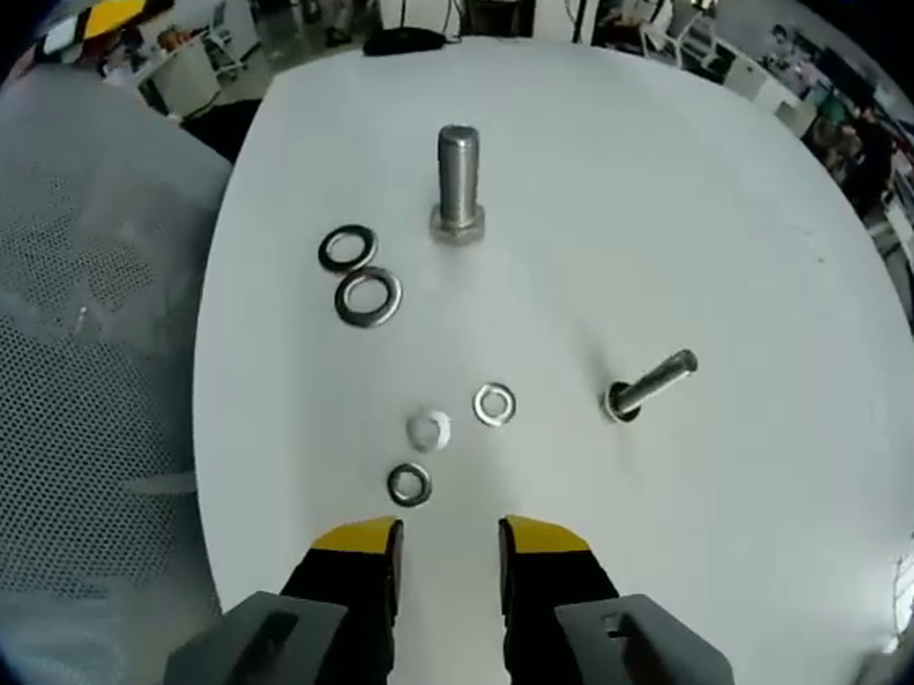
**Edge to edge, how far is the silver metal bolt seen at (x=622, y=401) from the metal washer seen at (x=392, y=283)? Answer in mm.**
109 mm

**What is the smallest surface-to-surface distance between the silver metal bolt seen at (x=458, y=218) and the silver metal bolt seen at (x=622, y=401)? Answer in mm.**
102 mm

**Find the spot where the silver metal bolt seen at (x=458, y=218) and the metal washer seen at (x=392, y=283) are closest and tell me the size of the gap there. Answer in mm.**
31 mm

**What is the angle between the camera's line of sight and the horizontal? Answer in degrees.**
66°

